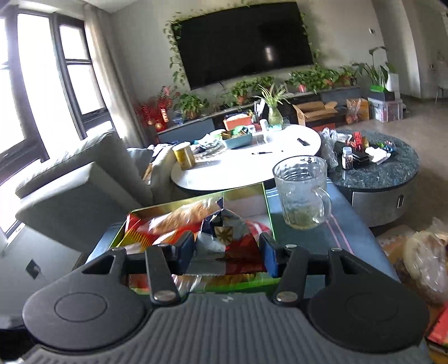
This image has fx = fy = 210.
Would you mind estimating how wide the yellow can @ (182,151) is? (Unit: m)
0.082 m
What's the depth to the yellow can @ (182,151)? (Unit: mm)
951 mm
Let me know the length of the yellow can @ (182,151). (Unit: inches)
5.1 in
